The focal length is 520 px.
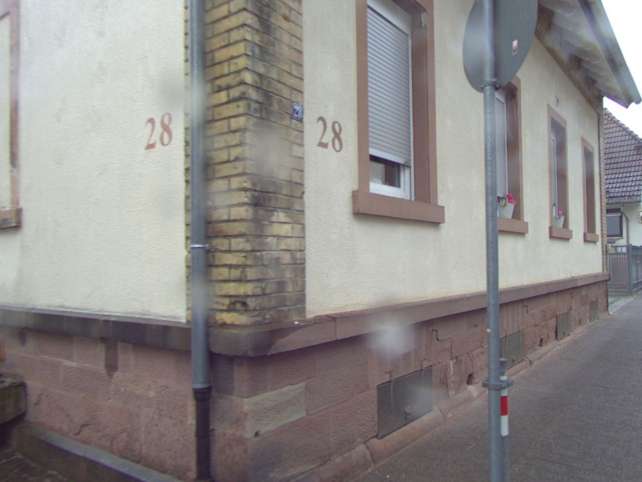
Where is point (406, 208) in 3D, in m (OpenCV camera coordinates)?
(0.70, -0.26, 4.25)

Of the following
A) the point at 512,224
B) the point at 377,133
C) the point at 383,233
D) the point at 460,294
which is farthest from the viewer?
the point at 512,224

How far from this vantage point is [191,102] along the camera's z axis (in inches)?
119

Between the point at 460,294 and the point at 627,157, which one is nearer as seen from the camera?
the point at 460,294

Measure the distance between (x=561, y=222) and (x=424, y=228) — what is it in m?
5.18

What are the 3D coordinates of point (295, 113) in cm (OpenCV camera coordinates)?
(-15, -75, 319)

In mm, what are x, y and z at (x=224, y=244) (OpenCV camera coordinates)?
(-536, 21, 2921)

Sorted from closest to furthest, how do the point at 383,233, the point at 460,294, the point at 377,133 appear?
1. the point at 383,233
2. the point at 377,133
3. the point at 460,294

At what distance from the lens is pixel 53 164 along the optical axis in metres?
4.27

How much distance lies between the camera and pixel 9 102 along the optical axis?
4787 millimetres

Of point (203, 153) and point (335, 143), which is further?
point (335, 143)

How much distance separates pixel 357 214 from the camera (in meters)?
3.75

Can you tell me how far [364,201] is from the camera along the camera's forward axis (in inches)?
147

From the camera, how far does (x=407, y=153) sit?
4778mm

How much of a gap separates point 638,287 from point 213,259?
1931 centimetres

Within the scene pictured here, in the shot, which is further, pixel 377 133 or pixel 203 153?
pixel 377 133

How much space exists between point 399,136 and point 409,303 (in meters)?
1.45

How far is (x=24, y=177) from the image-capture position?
15.1ft

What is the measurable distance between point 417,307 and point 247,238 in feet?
6.18

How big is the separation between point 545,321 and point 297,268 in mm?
5718

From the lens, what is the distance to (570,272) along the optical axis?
912cm

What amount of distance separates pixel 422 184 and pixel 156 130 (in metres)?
2.42

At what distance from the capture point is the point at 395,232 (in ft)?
13.9
